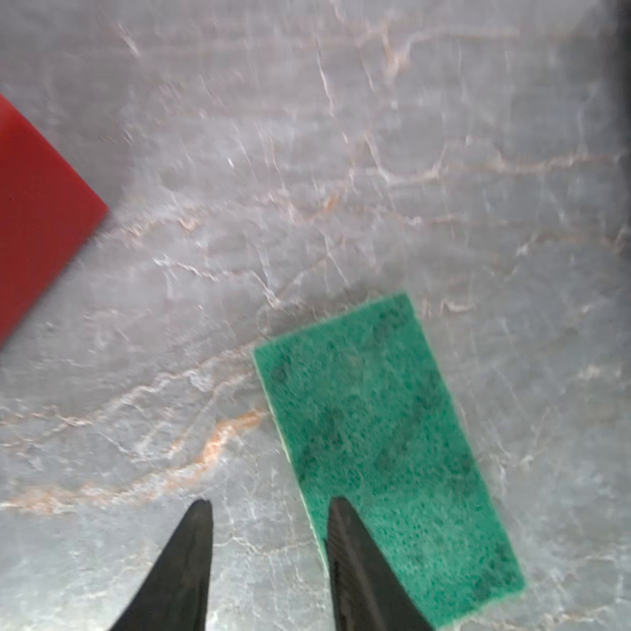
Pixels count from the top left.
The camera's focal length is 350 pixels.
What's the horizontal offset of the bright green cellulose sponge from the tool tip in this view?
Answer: right: 40 mm
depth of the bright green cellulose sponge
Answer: ~137 mm
